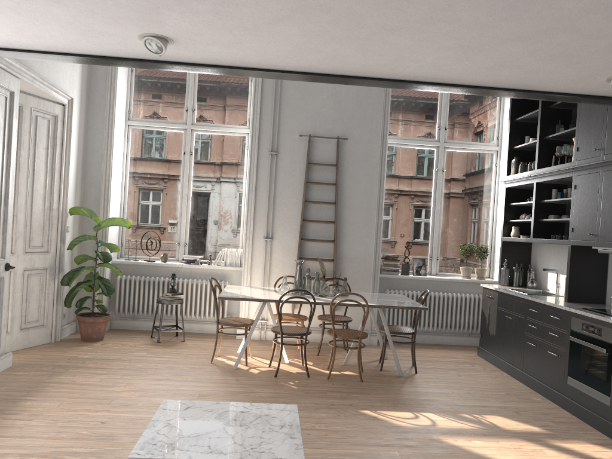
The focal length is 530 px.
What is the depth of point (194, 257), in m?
7.407
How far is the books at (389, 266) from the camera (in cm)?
759.6
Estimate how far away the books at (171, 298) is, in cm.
685.4
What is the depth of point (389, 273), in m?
7.560
